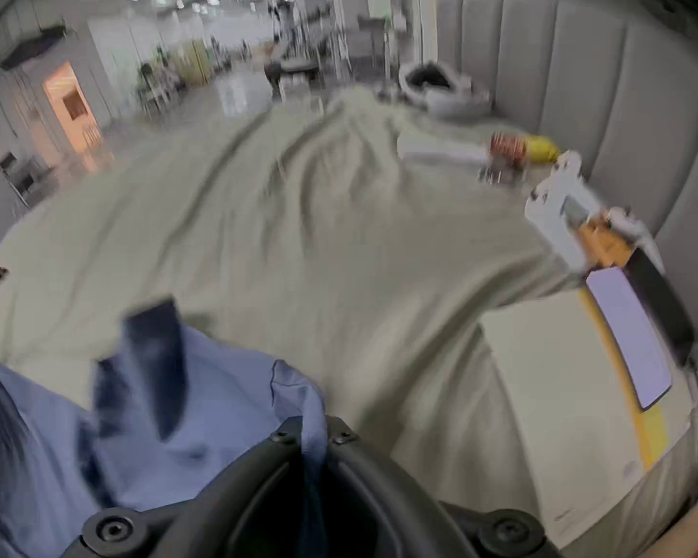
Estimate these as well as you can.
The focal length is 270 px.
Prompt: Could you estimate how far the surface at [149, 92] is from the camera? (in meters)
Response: 3.798 m.

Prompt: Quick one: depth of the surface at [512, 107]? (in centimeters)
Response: 47.4 cm.

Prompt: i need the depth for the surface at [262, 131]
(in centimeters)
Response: 49.7 cm.

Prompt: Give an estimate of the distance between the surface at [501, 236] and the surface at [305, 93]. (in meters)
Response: 3.252 m.

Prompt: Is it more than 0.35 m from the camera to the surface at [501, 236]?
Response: No.

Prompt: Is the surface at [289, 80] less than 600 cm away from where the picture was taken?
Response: Yes.

